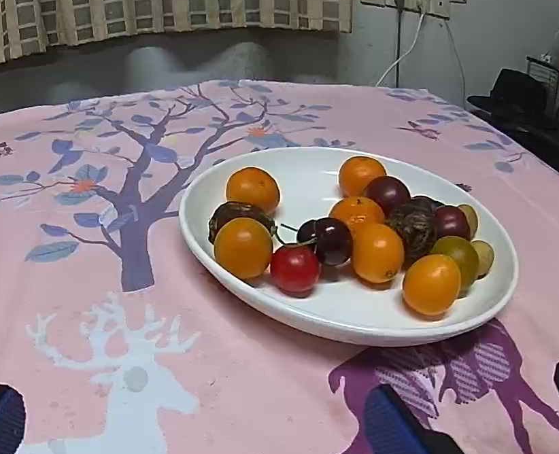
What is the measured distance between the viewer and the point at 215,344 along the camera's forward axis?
227 millimetres

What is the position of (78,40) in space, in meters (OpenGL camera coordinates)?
(-0.436, 0.448, -0.819)

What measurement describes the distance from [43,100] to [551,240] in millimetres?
1167

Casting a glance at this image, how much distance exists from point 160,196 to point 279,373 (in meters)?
0.220

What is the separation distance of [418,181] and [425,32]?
3.547 ft

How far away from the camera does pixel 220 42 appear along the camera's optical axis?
3.531ft

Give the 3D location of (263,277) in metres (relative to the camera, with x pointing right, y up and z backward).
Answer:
(-0.010, -0.033, -0.270)

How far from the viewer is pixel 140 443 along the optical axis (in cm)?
16.9

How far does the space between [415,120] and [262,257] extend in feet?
1.656

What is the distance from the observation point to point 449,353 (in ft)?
0.780

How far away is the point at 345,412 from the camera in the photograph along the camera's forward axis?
0.650 ft

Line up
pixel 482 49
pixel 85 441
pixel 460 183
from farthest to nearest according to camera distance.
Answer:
pixel 482 49 > pixel 460 183 > pixel 85 441

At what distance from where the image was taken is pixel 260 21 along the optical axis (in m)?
0.952

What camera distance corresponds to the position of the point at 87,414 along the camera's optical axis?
178 mm

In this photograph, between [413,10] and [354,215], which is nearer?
[354,215]

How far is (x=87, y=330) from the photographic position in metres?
0.226

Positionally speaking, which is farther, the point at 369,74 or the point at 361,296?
the point at 369,74

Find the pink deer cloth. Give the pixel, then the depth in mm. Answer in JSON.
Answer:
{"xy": [130, 302], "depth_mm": 251}
